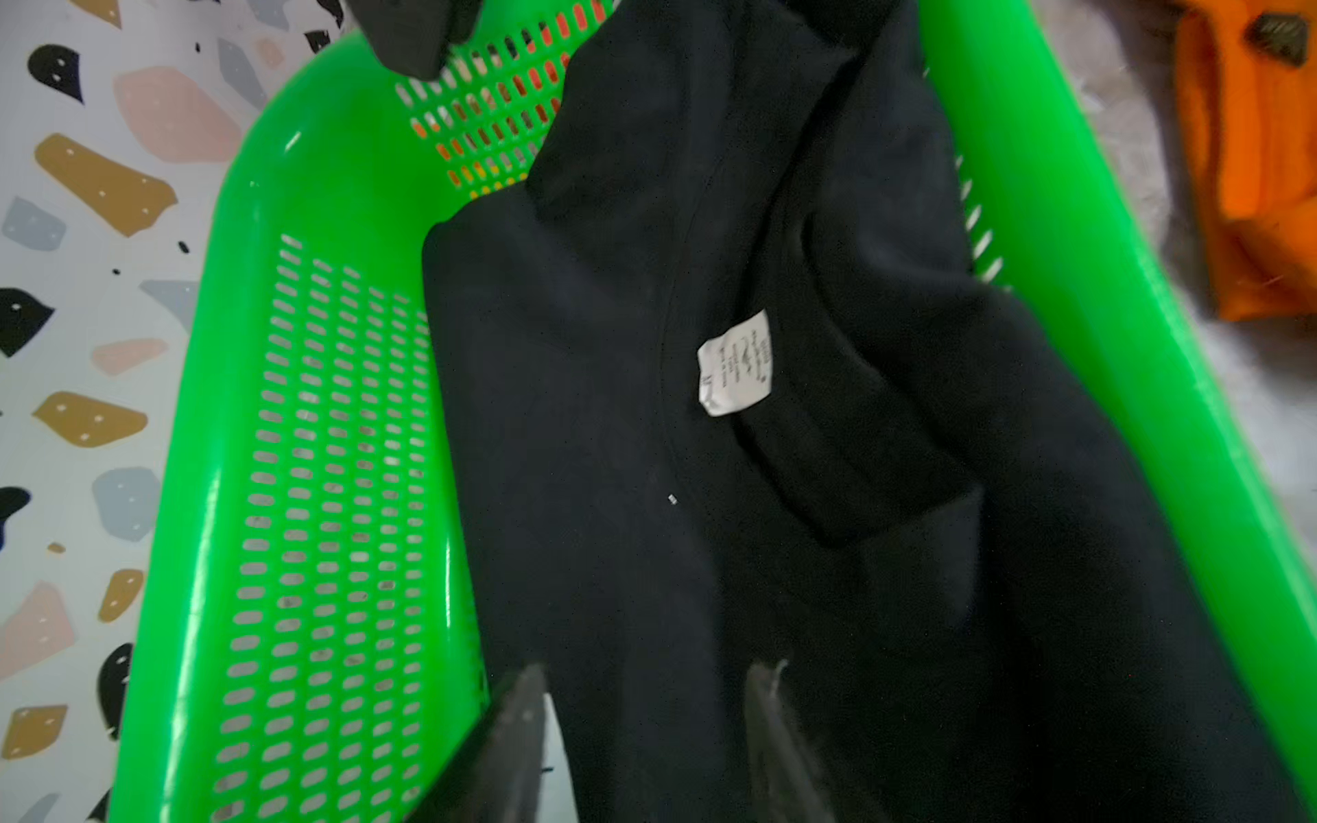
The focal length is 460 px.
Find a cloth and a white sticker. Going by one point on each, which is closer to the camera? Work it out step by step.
Cloth: at (907, 529), depth ≈ 10.0 cm
White sticker: at (734, 355), depth ≈ 15.3 cm
Compare the depths: 10.0 < 15.3
Closer: cloth
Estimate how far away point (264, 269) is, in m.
0.17
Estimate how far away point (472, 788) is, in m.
0.06
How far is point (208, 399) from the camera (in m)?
0.15
